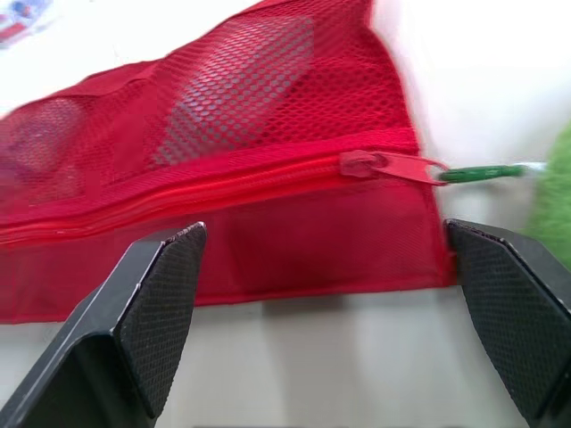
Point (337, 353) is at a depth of 3.9in.
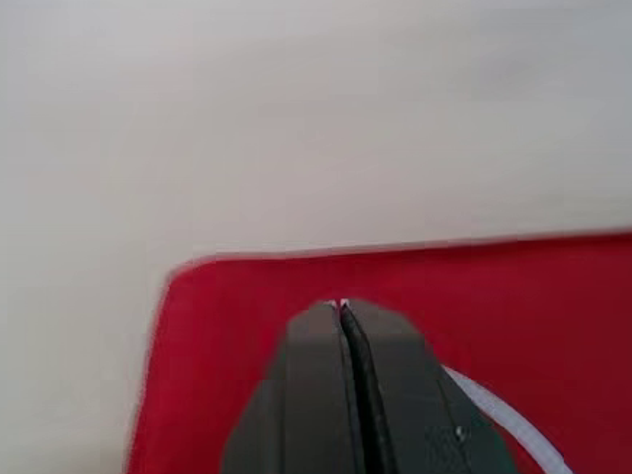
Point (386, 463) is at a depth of 2.3in.
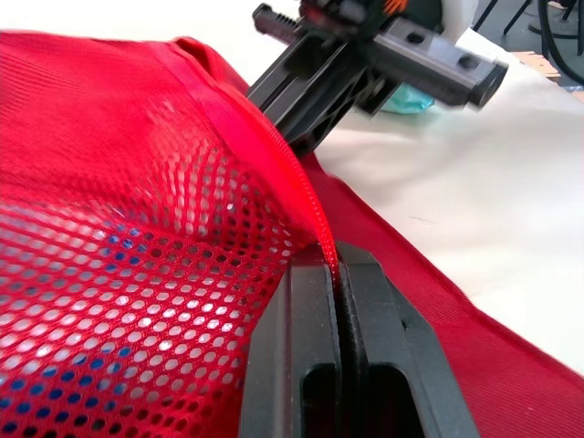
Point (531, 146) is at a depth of 7.4in.
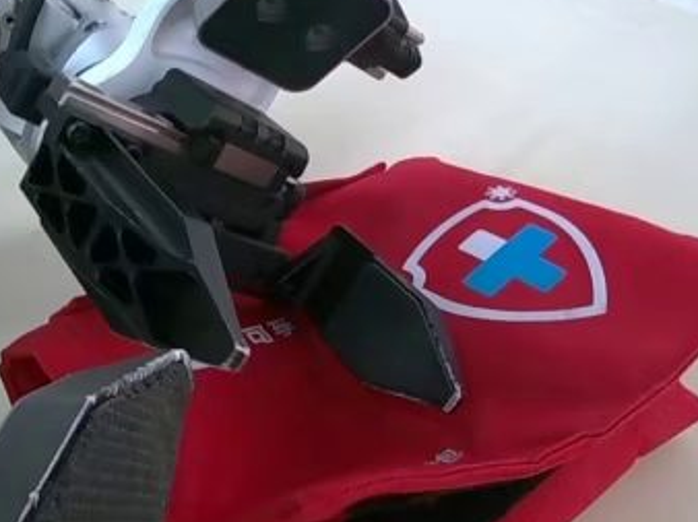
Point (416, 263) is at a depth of 10.2in.
